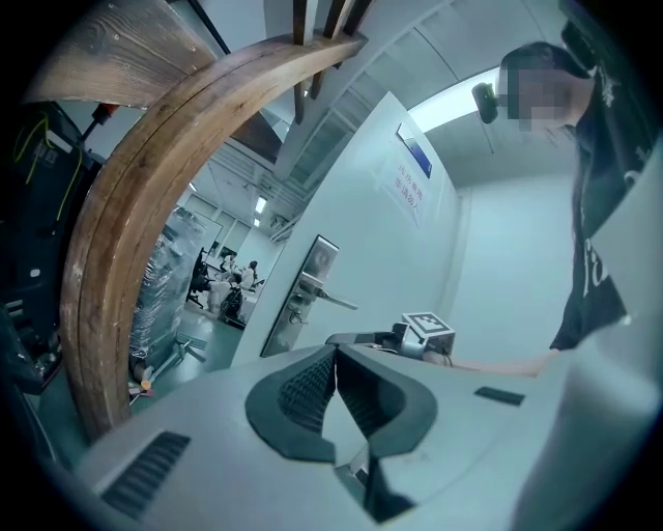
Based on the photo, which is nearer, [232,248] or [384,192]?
[384,192]

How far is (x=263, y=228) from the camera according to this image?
12.868 feet

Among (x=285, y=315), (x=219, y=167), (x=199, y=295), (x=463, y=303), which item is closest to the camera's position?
(x=285, y=315)

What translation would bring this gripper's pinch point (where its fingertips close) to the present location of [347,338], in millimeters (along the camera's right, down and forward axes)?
(14, 59, 120)

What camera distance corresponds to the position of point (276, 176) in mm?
2473

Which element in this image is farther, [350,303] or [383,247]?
[383,247]

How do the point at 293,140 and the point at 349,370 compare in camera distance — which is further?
the point at 293,140

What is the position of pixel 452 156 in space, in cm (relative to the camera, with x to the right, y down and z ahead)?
(113.7, -106.1, 109.9)

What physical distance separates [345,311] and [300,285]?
0.167 m

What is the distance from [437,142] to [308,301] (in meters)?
1.748

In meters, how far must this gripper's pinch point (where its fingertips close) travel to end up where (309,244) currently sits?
0.294

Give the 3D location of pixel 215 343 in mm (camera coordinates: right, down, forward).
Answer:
(-1349, 889, 1438)

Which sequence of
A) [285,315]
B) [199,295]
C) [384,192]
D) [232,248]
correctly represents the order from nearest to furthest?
[285,315], [384,192], [199,295], [232,248]

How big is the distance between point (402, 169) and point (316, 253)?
0.514m

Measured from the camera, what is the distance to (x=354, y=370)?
82mm

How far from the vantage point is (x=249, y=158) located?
2.143 metres

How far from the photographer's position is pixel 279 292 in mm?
348

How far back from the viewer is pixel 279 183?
8.742ft

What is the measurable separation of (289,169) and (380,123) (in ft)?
6.794

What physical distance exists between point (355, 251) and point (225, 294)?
9.219ft

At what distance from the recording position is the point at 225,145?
80.96 inches

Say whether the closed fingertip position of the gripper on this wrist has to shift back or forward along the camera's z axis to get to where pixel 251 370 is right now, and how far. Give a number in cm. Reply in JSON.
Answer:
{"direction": "back", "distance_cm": 4.7}

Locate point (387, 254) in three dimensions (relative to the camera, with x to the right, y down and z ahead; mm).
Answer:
(190, -41, 529)

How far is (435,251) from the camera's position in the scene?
2.413ft

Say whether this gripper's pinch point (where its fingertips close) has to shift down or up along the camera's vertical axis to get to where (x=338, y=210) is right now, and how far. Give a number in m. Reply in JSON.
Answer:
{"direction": "up", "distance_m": 0.207}

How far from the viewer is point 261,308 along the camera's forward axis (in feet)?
1.081

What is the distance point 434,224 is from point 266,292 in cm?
81.8
